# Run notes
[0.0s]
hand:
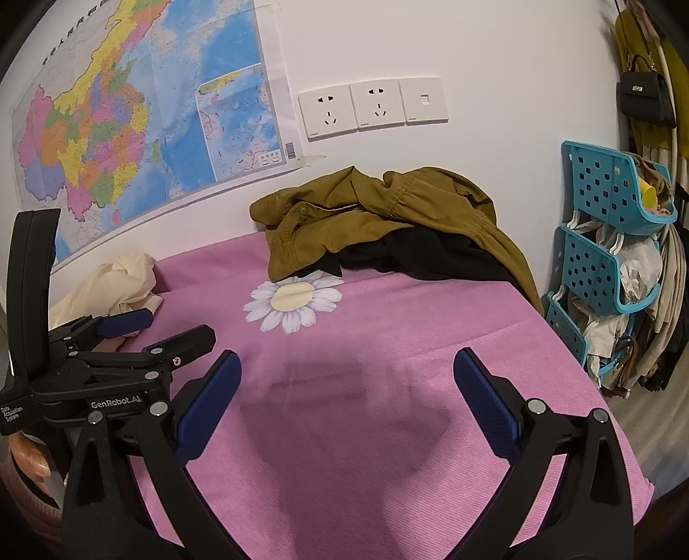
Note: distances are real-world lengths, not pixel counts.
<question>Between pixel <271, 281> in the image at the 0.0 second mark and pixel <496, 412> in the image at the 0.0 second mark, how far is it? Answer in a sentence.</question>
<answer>The real-world distance between pixel <496, 412> in the image at the 0.0 second mark and pixel <271, 281> in the image at the 0.0 second mark is approximately 0.353 meters.</answer>
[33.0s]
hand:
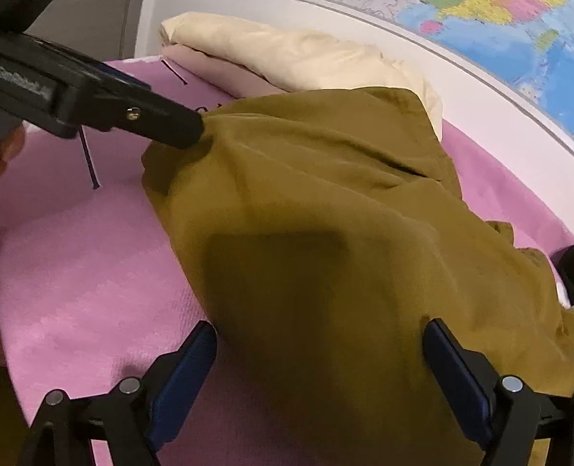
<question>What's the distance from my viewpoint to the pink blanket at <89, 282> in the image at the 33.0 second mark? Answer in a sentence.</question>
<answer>The camera is separated from the pink blanket at <89, 282> in the image at the 33.0 second mark by 0.140 meters.</answer>
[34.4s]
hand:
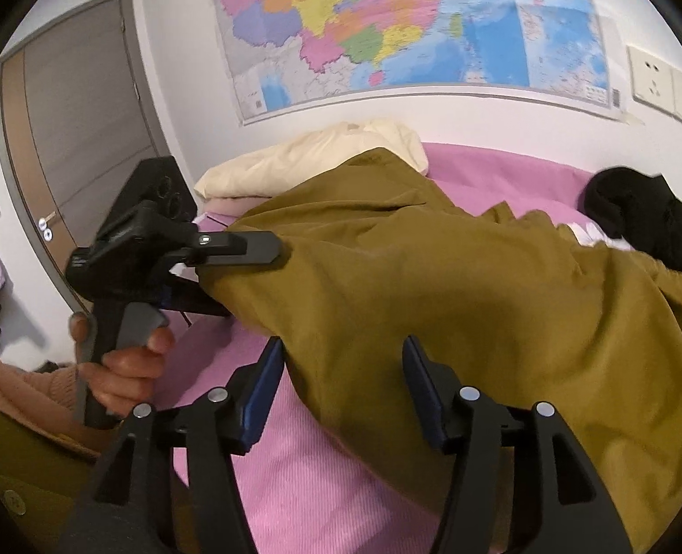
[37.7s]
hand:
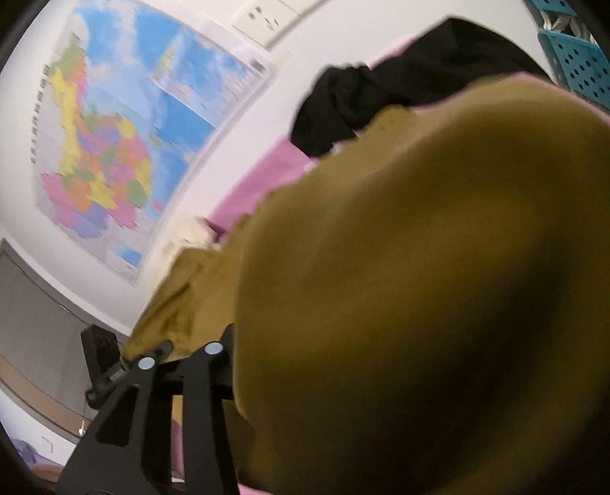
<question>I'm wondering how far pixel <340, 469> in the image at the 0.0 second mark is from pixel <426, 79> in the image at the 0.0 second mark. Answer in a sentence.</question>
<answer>Taking depth into account, pixel <426, 79> in the image at the 0.0 second mark and pixel <340, 469> in the image at the 0.0 second mark are 0.546 meters apart.</answer>
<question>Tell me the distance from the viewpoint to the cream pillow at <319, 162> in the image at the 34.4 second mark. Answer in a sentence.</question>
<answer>In camera coordinates, the cream pillow at <319, 162> in the image at the 34.4 second mark has a depth of 0.384 meters.</answer>
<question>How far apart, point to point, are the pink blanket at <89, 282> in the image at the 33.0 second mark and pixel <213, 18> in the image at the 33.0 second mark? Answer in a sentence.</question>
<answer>The real-world distance between the pink blanket at <89, 282> in the image at the 33.0 second mark and pixel <213, 18> in the image at the 33.0 second mark is approximately 0.508 meters.</answer>
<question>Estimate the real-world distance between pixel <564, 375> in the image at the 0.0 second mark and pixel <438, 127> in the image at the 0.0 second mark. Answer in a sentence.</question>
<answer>A string stretched from pixel <564, 375> in the image at the 0.0 second mark to pixel <438, 127> in the image at the 0.0 second mark would measure 0.429 meters.</answer>
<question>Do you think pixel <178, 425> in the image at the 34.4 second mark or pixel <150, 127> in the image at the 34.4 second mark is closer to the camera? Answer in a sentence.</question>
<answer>Between pixel <178, 425> in the image at the 34.4 second mark and pixel <150, 127> in the image at the 34.4 second mark, the lens is nearest to pixel <178, 425> in the image at the 34.4 second mark.</answer>
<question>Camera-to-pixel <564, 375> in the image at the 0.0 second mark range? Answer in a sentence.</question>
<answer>Along the camera's viewing axis, pixel <564, 375> in the image at the 0.0 second mark is 0.161 meters out.</answer>
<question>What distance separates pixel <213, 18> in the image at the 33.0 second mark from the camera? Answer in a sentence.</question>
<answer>Pixel <213, 18> in the image at the 33.0 second mark has a depth from the camera of 0.429 meters.</answer>
